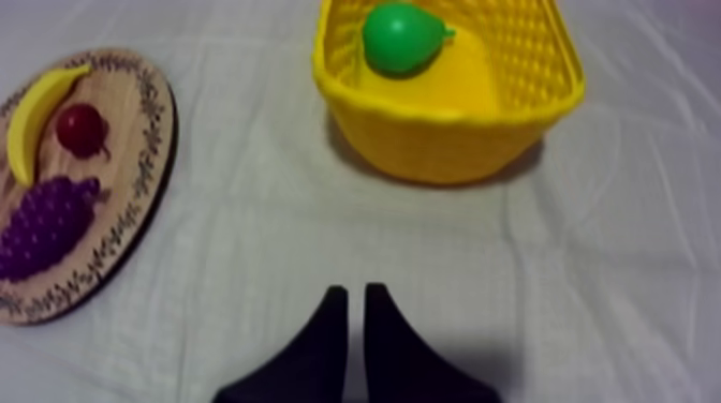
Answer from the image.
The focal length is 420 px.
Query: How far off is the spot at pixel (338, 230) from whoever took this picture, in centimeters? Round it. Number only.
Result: 31
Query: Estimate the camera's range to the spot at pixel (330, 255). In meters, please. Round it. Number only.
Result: 0.30
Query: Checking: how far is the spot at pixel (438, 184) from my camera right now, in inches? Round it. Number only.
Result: 13
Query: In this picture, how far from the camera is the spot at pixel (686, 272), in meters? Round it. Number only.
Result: 0.30
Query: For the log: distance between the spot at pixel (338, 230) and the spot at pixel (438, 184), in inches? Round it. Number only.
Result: 3
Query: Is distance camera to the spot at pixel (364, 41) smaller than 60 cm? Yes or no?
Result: yes
